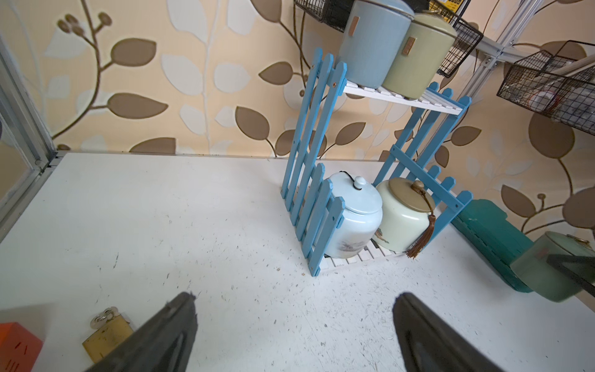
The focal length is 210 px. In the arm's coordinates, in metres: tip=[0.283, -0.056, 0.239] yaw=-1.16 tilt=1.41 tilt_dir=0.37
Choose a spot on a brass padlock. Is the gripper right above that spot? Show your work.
Brass padlock: at (106, 334)
Going straight down, the gripper lands: below the picture
Gap right in the picture ~ -0.168 m
Gap up in the picture ~ 0.048 m
Picture right, in the arm's axes = (cos(yaw), sin(yaw)) = (cos(-1.16), sin(-1.16)) = (0.399, -0.917)
Picture up, in the arm's axes = (-sin(yaw), cos(yaw)) = (0.917, 0.399)
Move = gap right * picture right + gap up * picture up = -0.168 * (0.399, -0.917) + 0.048 * (0.917, 0.399) = (-0.023, 0.173) m
Goal = tip + move = (0.283, -0.056) + (-0.023, 0.173) = (0.260, 0.117) m
Length of the move = sqrt((-0.023)**2 + 0.173**2) = 0.175 m
Lined up (within 0.02 m)? 0.175 >= 0.02, so no
